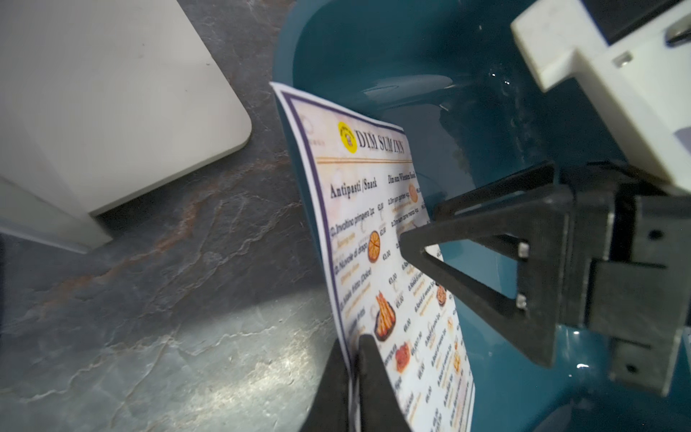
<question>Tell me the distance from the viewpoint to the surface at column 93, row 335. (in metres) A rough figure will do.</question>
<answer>0.13m</answer>
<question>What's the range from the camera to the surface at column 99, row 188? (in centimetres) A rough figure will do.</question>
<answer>13cm</answer>
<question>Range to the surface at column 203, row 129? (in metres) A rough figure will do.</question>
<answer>0.15m</answer>
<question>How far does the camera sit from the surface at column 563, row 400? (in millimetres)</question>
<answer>235mm</answer>
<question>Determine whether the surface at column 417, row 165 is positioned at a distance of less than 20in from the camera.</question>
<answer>yes</answer>
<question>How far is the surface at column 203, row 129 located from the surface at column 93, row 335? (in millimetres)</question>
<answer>120mm</answer>
